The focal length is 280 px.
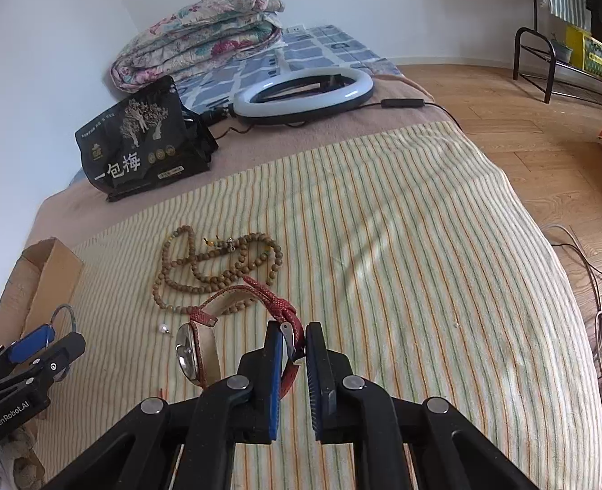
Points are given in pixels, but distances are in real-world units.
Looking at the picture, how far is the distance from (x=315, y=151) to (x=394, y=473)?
333 millimetres

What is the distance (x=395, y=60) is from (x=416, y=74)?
0.647ft

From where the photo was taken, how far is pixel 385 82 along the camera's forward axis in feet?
1.438

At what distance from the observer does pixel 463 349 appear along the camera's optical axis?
16.2 centimetres

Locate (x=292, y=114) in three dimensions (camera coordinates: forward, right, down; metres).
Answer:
(0.369, -0.010, -0.188)

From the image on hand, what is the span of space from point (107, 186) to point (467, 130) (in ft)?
3.634

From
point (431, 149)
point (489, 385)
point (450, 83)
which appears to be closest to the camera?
point (489, 385)

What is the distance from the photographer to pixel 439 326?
0.581ft

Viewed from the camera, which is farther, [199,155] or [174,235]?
[199,155]

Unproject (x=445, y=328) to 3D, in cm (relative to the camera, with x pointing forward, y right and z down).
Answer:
(17.5, 10.5, 5.9)

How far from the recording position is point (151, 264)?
0.925ft

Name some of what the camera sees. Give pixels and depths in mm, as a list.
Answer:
- single pearl [163, 328]: 221 mm
- wristwatch [196, 351]: 116 mm

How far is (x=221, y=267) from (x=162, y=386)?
4.88 inches

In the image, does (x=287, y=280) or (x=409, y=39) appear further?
(x=409, y=39)

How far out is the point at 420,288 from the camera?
198 mm

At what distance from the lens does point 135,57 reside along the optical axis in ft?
2.539

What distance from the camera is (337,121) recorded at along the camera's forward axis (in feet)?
1.229

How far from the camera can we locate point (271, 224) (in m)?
0.270
